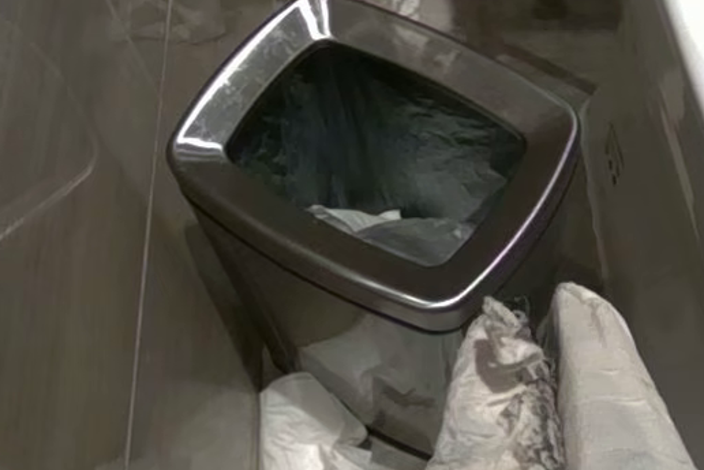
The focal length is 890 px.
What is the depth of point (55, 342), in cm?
44.6
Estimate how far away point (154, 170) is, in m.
0.604
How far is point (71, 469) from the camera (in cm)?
45.0
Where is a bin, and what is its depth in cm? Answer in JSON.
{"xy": [371, 152], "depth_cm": 68.6}
